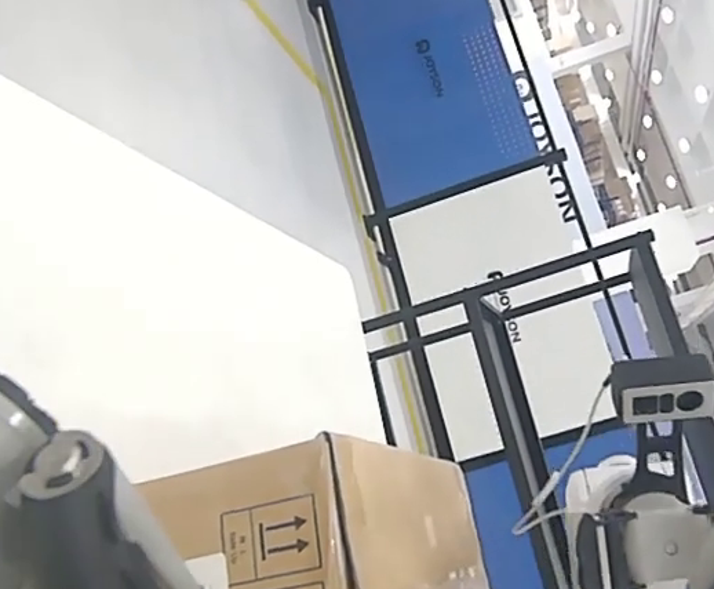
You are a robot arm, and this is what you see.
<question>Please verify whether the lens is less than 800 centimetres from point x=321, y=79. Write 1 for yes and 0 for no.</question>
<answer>1</answer>
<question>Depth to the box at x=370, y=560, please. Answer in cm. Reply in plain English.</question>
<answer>From the lens, the box at x=370, y=560 is about 32 centimetres away.</answer>
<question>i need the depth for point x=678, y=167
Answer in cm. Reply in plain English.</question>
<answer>The distance from the camera to point x=678, y=167 is 574 centimetres.</answer>
